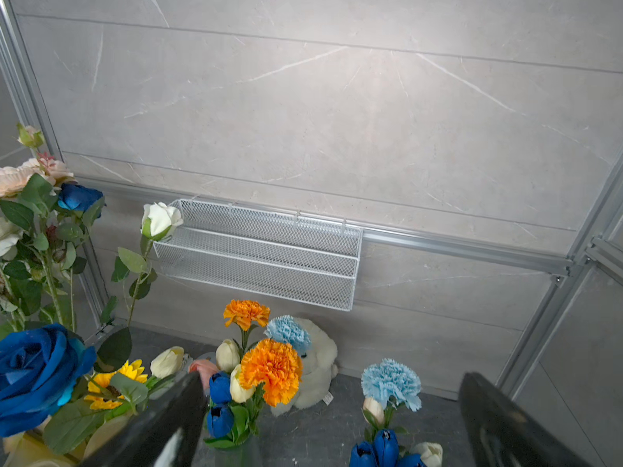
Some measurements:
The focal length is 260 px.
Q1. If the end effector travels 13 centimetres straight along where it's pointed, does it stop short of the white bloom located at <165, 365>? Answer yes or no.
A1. Yes.

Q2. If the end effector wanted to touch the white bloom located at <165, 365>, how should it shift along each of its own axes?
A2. The hand-frame displacement from the fingertips to the white bloom located at <165, 365> is 25.2 centimetres to the left, 24.2 centimetres down and 19.6 centimetres forward.

